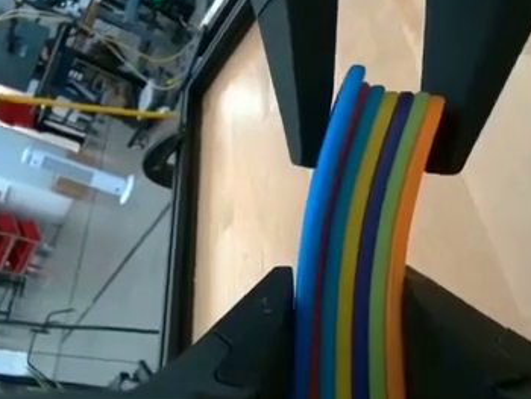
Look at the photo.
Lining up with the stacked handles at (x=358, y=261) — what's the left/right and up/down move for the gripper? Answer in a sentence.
Go 0.1 centimeters to the right and 1.6 centimeters up.

